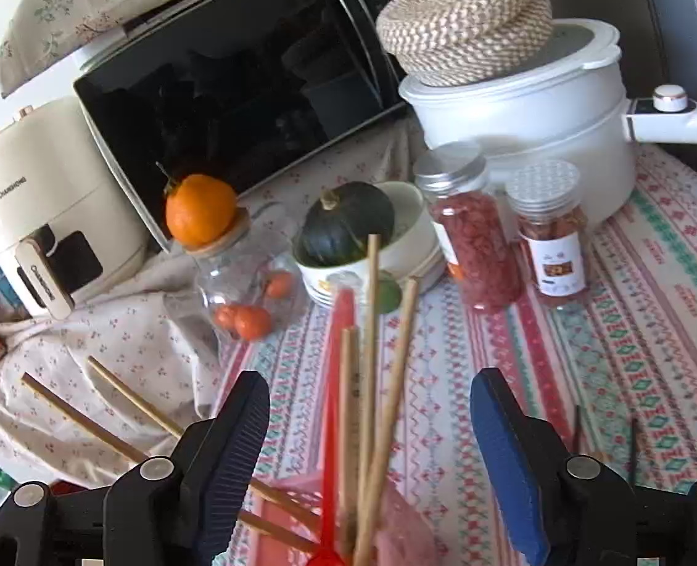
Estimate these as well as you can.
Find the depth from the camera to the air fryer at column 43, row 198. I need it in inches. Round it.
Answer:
It's roughly 20 in from the lens.
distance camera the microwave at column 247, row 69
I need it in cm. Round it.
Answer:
It's 51 cm away.
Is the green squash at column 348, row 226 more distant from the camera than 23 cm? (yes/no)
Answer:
Yes
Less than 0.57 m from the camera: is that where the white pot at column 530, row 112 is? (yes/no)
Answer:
Yes
